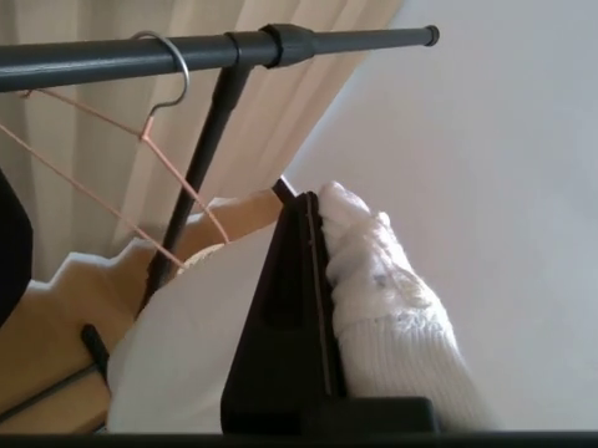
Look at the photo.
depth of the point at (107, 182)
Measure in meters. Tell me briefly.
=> The estimated depth of the point at (107, 182) from the camera is 1.108 m.
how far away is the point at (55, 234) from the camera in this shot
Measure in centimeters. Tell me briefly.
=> The depth of the point at (55, 234) is 114.2 cm.
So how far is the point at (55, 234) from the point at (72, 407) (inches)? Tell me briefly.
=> The estimated distance from the point at (72, 407) to the point at (55, 234) is 19.8 in.
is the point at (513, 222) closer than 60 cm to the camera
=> No.
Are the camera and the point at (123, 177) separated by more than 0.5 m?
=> Yes.
